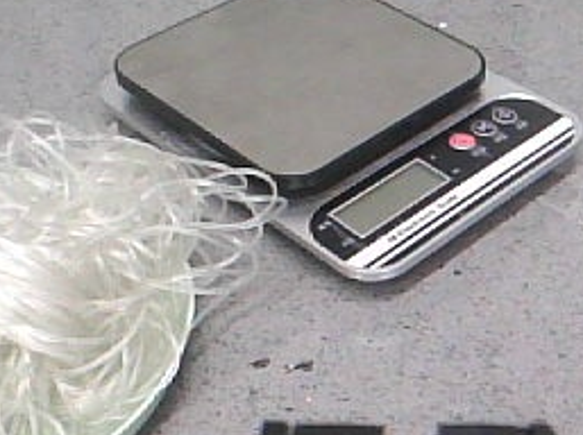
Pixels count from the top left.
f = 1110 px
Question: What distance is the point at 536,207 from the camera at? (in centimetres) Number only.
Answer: 49.4

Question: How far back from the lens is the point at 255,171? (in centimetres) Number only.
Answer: 47.3

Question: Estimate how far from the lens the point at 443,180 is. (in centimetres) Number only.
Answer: 48.1

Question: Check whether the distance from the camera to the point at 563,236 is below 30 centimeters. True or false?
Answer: False.

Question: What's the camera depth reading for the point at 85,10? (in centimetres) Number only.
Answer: 66.5

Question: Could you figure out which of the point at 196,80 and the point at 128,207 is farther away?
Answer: point at 196,80

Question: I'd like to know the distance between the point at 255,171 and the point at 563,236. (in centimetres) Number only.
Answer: 13.7

